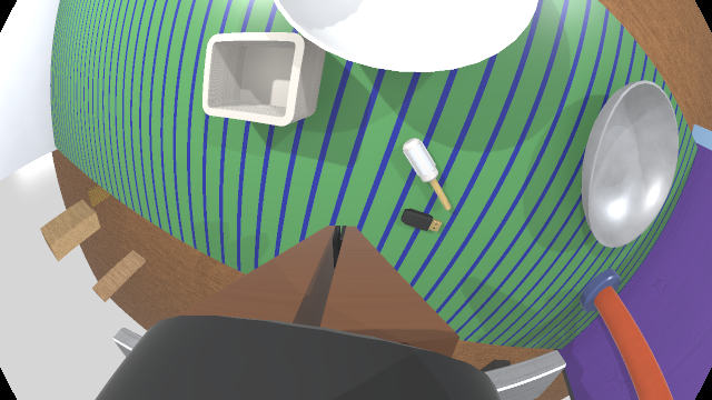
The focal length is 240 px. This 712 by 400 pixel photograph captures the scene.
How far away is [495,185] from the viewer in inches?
8.96

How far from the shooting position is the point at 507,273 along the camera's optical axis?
0.274 meters

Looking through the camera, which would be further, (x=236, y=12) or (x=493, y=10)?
(x=236, y=12)

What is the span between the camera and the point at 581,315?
0.968 ft

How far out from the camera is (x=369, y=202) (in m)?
0.260

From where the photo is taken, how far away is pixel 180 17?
0.613 ft

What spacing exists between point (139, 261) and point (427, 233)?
252.1 cm

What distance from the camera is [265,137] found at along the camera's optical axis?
24.5 cm

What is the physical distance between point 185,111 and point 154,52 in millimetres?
113

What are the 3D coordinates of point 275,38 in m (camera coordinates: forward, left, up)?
(0.149, 0.060, 0.121)

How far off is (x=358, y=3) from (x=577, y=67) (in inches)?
9.12

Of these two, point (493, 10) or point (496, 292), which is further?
point (496, 292)

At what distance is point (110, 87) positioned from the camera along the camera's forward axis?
0.239m

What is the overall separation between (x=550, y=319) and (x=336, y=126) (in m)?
0.474

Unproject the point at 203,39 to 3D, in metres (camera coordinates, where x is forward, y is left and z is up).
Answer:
(0.200, 0.176, 0.185)

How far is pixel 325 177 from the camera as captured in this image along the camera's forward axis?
0.836 ft

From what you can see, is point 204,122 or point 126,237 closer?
point 204,122
